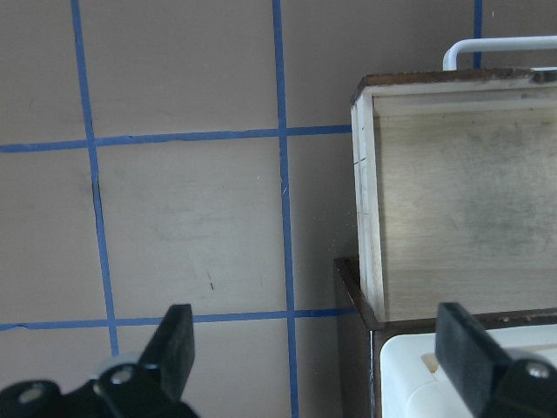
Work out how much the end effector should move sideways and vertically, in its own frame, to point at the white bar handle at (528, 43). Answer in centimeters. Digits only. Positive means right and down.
20.0, -14.0
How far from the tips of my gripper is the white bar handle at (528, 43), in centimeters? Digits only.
34.2
